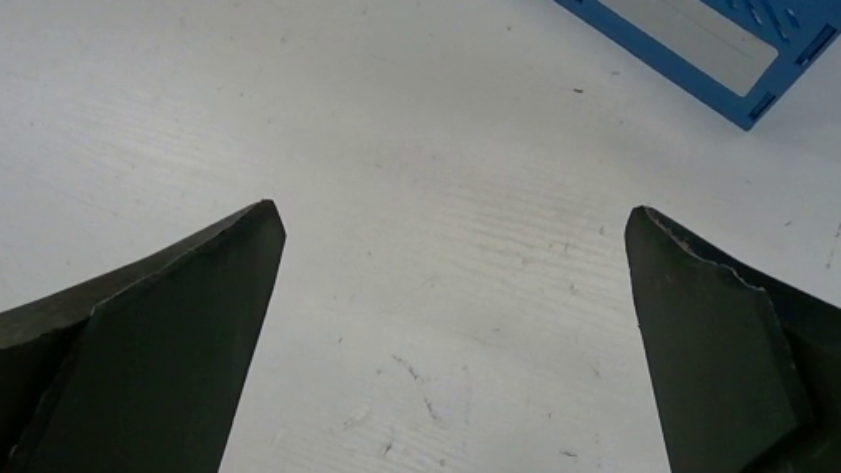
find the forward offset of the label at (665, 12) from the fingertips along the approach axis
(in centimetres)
Approx. 15 centimetres.
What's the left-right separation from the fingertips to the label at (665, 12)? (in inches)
Right: 3 inches.
